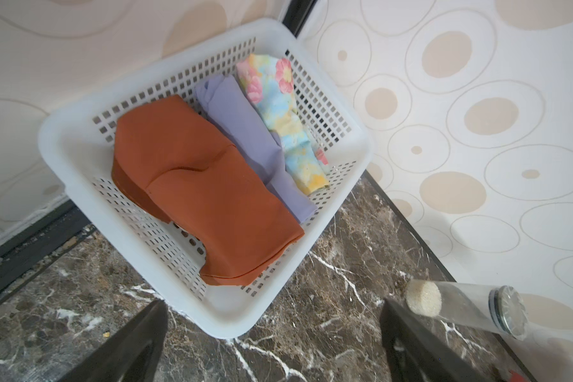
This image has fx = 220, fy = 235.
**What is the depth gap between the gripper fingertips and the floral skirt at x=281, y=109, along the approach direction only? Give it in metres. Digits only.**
0.285

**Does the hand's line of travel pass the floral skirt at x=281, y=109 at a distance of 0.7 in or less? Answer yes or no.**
no

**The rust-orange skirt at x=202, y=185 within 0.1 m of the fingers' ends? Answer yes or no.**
no

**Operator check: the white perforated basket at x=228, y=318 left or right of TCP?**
left

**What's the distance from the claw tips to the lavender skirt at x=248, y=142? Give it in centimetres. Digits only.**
23.3

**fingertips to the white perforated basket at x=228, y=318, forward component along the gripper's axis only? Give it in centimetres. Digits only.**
7.4

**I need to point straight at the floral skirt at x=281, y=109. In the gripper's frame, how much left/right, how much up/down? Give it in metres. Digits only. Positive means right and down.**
[0.013, -0.044]

